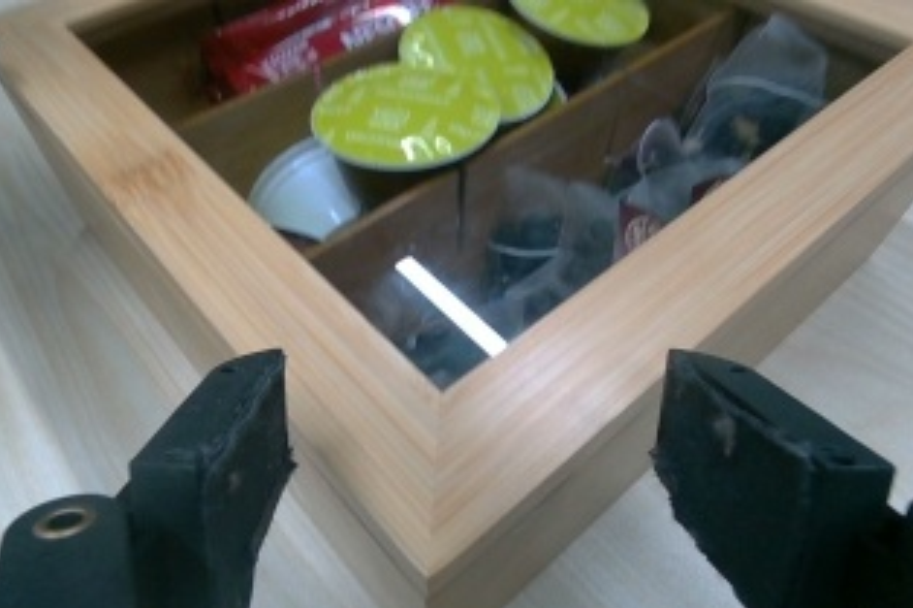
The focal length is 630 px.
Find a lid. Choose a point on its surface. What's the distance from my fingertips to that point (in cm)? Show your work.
Where the fingertips would meet: pixel (467, 385), depth ≈ 11.2 cm
Lid: pixel (402, 117), depth ≈ 17.4 cm
Ahead = object depth - fingertip depth = 17.4 - 11.2 = 6.2 cm
Right of the fingertips ≈ -1.3 cm
Down from the fingertips ≈ -7.0 cm
Distance = sqrt(ahead^2 + right^2 + down^2) = sqrt(6.2^2 + (-1.3)^2 + (-7.0)^2) = 9.4 cm
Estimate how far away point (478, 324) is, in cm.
17.1
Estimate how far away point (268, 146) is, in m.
0.205
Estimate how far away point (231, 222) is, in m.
0.141
